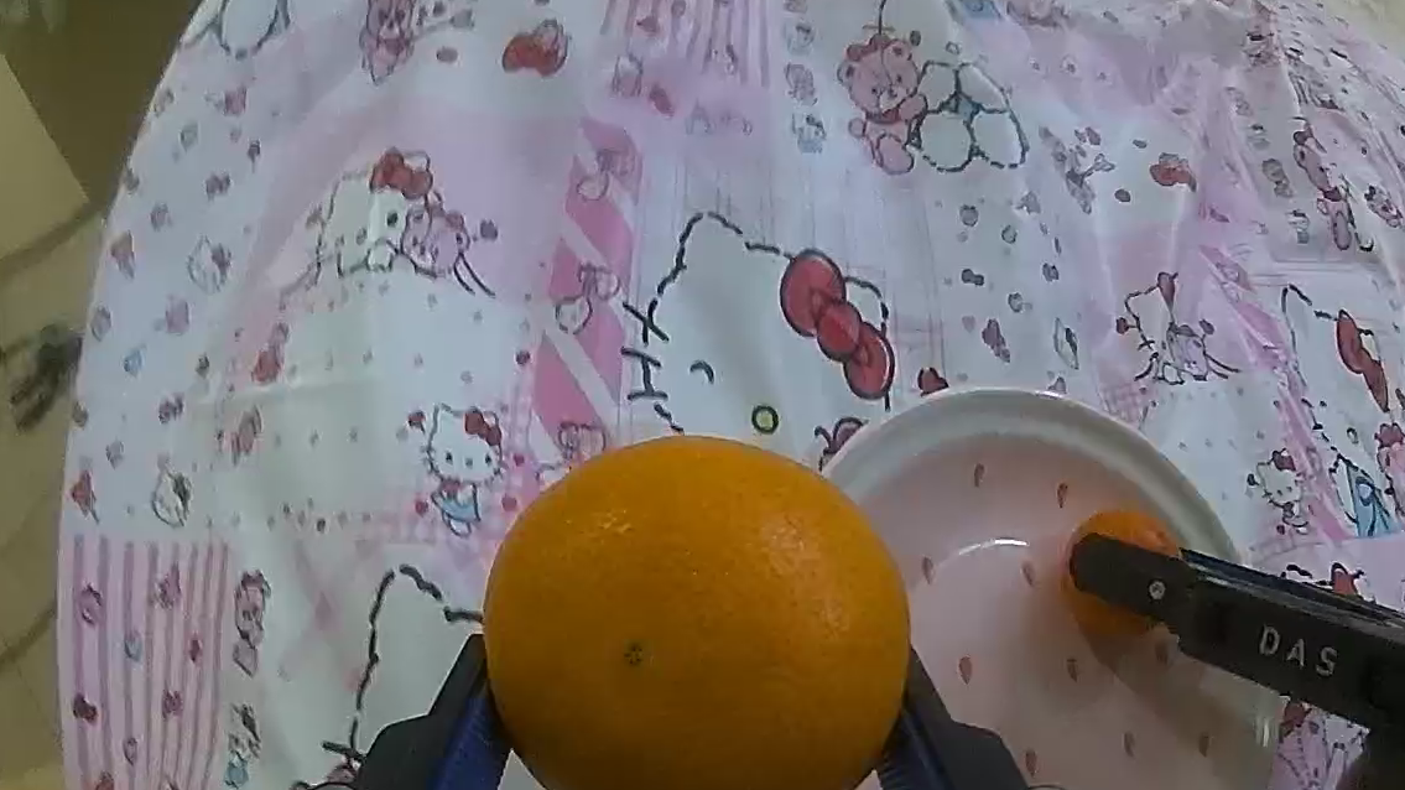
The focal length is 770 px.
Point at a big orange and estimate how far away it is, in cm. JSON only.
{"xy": [693, 609], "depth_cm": 8.8}
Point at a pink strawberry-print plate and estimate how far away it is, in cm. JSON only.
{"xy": [976, 487], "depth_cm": 24.3}
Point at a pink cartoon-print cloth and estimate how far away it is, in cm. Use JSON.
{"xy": [652, 84], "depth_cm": 28.1}
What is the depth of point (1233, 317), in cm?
29.3
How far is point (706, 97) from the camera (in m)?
0.29
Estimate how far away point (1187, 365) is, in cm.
28.0
